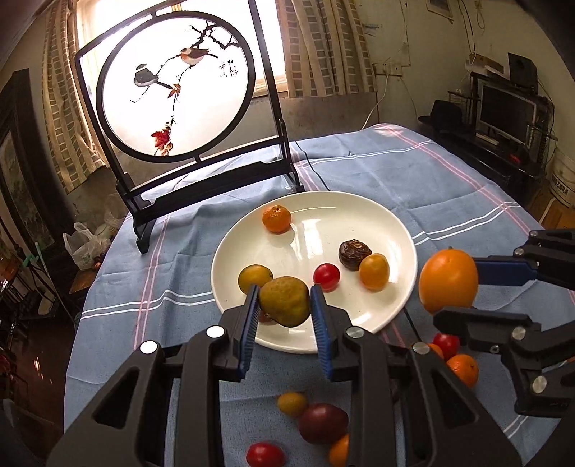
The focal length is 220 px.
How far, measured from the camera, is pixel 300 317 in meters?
0.10

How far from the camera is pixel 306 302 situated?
10.6cm

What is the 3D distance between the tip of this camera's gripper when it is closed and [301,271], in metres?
0.15

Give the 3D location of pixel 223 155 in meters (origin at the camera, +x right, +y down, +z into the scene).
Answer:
(-0.115, -0.155, 0.390)

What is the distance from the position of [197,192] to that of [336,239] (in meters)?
0.29

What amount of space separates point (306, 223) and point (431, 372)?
298 mm

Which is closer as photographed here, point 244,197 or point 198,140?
point 198,140

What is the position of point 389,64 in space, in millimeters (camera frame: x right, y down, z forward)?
(581, -949, 834)

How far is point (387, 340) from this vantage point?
0.19m

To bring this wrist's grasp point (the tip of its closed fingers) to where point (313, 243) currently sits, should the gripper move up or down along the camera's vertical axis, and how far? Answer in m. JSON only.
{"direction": "up", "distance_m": 0.024}

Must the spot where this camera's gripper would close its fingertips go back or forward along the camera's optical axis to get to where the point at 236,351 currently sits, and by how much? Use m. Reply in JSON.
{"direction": "back", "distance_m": 0.059}

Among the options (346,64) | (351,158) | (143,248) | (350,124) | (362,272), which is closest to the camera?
(362,272)

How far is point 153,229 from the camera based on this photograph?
43.8 cm

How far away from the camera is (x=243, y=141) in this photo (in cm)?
103.0

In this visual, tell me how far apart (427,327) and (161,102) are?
510 mm

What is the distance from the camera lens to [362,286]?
24.1 cm

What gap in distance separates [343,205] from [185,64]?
14.52 inches

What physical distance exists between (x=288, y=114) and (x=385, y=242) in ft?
3.11

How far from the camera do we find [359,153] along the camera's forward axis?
523 mm

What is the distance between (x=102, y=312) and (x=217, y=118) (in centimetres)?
40.5

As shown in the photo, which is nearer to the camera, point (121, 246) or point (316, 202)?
point (316, 202)

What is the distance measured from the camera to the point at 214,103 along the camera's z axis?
0.33 m

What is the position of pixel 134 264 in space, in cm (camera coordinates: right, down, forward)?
(-29.2, 5.4, 35.6)

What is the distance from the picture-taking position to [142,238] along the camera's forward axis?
386mm

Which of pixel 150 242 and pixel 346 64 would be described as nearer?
pixel 150 242

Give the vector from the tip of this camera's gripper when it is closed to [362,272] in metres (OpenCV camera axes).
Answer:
(0.086, 0.005, 0.100)

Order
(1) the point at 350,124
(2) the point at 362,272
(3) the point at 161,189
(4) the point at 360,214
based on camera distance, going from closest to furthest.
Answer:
(2) the point at 362,272
(4) the point at 360,214
(3) the point at 161,189
(1) the point at 350,124
